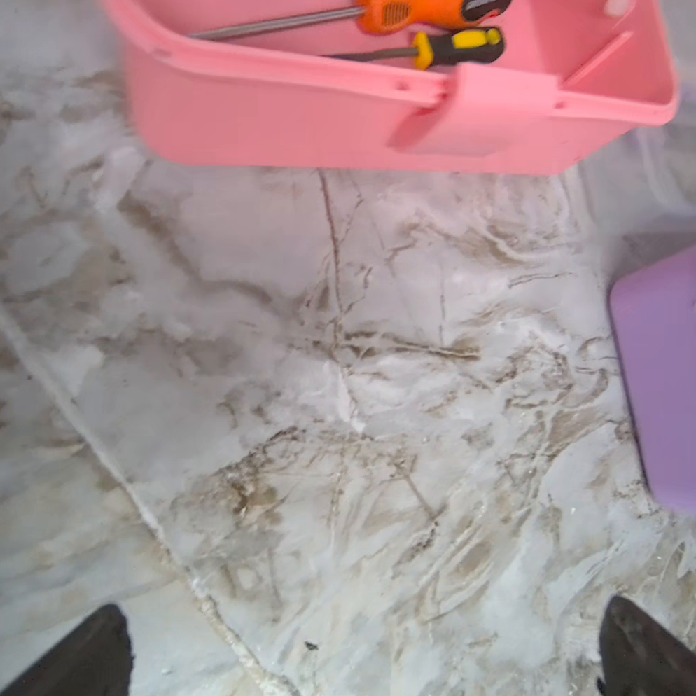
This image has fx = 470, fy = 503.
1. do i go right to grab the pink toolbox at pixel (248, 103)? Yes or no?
no
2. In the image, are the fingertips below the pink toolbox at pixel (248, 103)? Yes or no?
yes
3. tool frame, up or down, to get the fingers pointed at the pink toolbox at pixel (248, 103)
up
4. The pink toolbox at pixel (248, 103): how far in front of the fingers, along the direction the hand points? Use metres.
0.124 m
